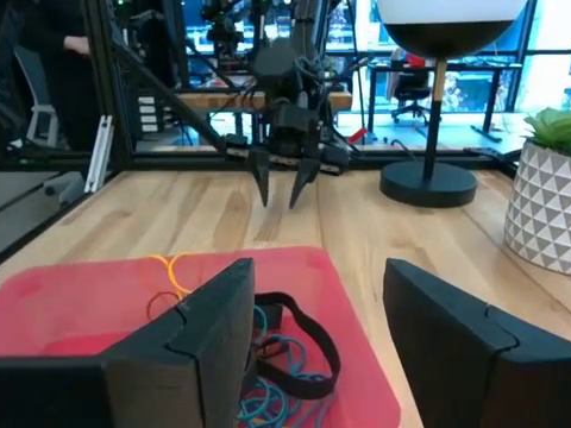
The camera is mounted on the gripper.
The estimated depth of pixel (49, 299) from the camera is 315 millimeters.
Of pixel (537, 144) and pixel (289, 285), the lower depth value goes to pixel (289, 285).
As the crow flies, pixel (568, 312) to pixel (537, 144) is 180 millimeters.
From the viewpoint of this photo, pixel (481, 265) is 425 millimeters away.
